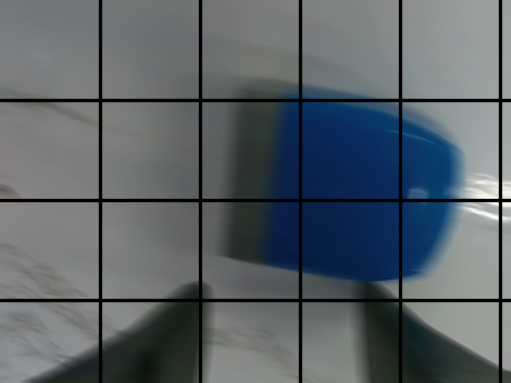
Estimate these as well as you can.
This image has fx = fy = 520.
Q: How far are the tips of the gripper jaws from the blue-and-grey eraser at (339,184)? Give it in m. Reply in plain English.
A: It measures 0.044 m.
